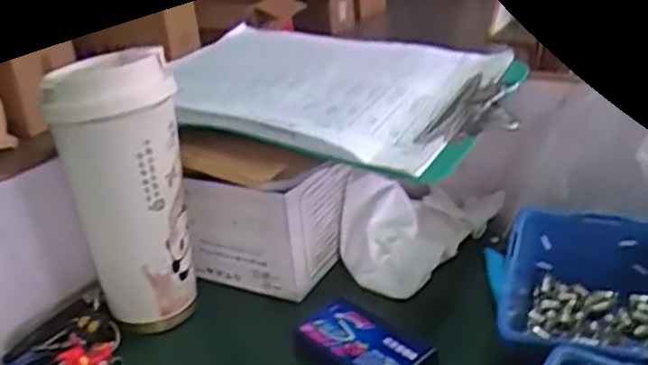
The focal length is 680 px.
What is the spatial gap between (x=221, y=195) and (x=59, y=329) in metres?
0.161

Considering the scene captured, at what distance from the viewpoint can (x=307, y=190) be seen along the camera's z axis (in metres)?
0.518

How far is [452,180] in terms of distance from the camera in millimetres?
630

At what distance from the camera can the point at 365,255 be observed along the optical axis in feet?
1.781

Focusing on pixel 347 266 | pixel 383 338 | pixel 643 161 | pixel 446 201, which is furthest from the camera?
pixel 446 201

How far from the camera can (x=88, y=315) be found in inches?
19.37

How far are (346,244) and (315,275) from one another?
0.043 meters

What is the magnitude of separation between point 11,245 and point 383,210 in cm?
28.0

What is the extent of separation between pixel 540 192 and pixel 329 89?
0.649ft

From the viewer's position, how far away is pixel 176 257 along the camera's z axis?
1.631 ft

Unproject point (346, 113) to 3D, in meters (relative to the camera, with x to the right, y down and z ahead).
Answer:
(0.016, -0.051, 0.509)

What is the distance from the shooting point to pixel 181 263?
0.506 m

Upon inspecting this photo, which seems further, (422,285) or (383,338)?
(422,285)

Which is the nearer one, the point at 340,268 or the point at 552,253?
the point at 552,253

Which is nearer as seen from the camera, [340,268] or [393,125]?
[393,125]

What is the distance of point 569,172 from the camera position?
55.7 centimetres

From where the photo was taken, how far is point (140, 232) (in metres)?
0.489

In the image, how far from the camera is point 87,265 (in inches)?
21.47

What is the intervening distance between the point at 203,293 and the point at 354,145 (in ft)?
0.582

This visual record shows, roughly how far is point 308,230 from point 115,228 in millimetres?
142

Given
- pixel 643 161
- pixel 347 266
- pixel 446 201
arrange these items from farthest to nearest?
1. pixel 446 201
2. pixel 347 266
3. pixel 643 161

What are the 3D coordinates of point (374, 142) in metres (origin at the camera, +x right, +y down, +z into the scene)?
(0.035, -0.028, 0.475)

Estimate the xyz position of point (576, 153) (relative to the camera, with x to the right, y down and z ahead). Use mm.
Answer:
(203, -24, 551)
